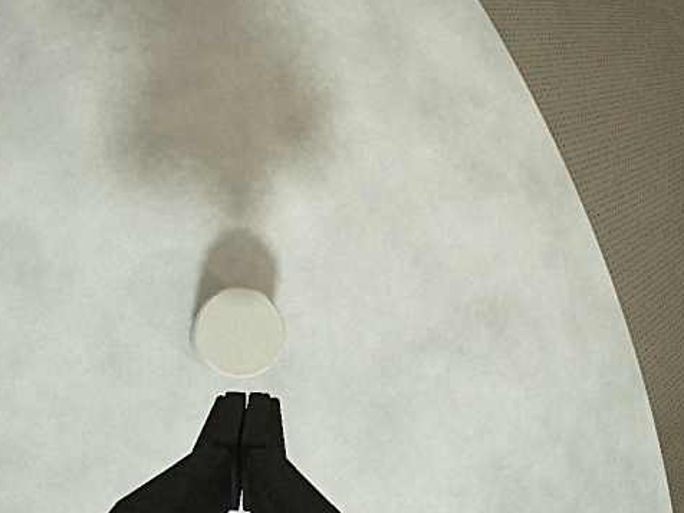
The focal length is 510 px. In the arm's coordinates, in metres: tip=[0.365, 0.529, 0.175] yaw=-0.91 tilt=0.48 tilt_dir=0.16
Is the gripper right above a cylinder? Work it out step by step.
Cylinder: at (237, 334)
Where the gripper would land: (210, 404)
Gap right in the picture ~ 0.006 m
Gap up in the picture ~ 0.031 m
Picture right, in the arm's axes = (cos(yaw), sin(yaw)) = (cos(-0.91), sin(-0.91)) = (0.614, -0.790)
Picture up, in the arm's axes = (-sin(yaw), cos(yaw)) = (0.790, 0.614)
Move = gap right * picture right + gap up * picture up = 0.006 * (0.614, -0.790) + 0.031 * (0.790, 0.614) = (0.028, 0.014) m
Goal = tip + move = (0.365, 0.529) + (0.028, 0.014) = (0.393, 0.543) m
Length of the move = sqrt(0.028**2 + 0.014**2) = 0.031 m
Lined up (within 0.02 m)? 0.031 >= 0.02, so no
